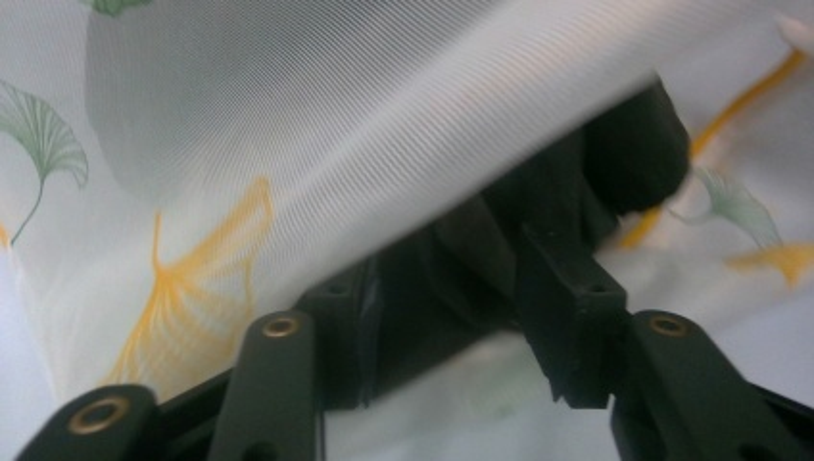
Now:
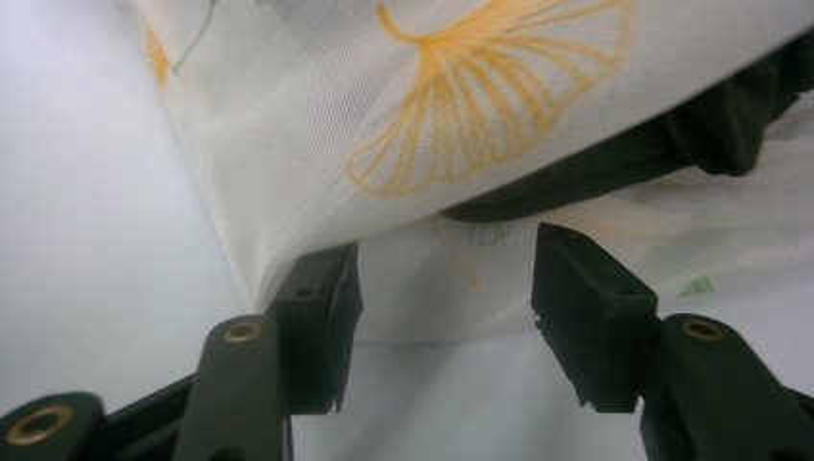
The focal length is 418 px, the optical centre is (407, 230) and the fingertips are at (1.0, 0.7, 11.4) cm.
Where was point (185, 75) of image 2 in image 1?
[20, 251]
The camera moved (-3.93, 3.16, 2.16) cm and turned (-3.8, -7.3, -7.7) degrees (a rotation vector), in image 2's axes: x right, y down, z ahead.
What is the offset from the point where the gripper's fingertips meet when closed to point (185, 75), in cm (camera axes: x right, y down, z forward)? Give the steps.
In image 1: (20, 251)
Lens distortion: small
Corrected for the turn = (20, 251) rotated by (3.8, 7.3, 7.7) degrees = (110, 179)
Parallax in y = 179 - 75 = 104 px
Pixels from centre = 179 - 230 = -51 px
Depth = (focal length * move down - pixels from centre * move ahead) / parallax = (418 * 3.16 - (-51) * 2.16) / 104 = (1320.88 - (-110.16)) / 104 = 1431.04 / 104 = 13.8 cm
Right of the camera = (x - centre x) * depth / focal length = (185 - 407) * 13.8 / 418 = -7.3 cm
Down from the camera = (y - centre y) * depth / focal length = (75 - 230) * 13.8 / 418 = -5.1 cm
Offset = (right, down, depth) - fingertips = (-7.3, -5.1, 13.8) - (1.0, 0.7, 11.4) = (-8.3, -5.8, 2.4) cm
Between the fingers? no
